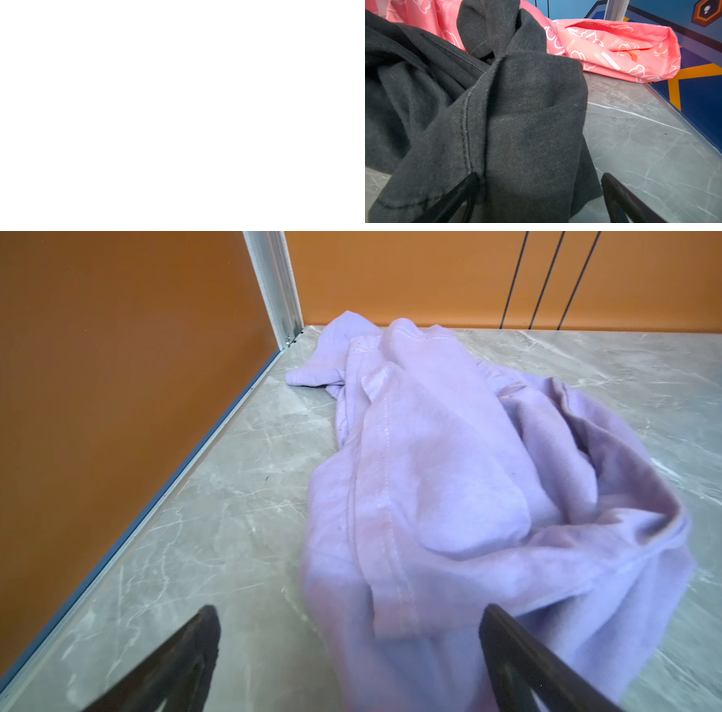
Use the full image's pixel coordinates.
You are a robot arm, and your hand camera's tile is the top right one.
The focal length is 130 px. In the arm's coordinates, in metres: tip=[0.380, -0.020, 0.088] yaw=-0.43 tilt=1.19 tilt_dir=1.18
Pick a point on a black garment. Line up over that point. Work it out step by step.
Black garment: at (519, 106)
Spot straight below the gripper: (545, 197)
Gap right in the picture ≈ -0.009 m
Gap up in the picture ≈ 0.037 m
Picture right, in the arm's axes = (cos(yaw), sin(yaw)) = (cos(-0.43), sin(-0.43)) = (0.909, -0.417)
Picture up, in the arm's axes = (-sin(yaw), cos(yaw)) = (0.417, 0.909)
Move = gap right * picture right + gap up * picture up = -0.009 * (0.909, -0.417) + 0.037 * (0.417, 0.909) = (0.007, 0.037) m
Target = tip + move = (0.380, -0.020) + (0.007, 0.037) = (0.387, 0.017) m
Length of the move = sqrt(0.007^2 + 0.037^2) = 0.038 m
Lined up already (within 0.02 m)? 0.038 >= 0.02, so no
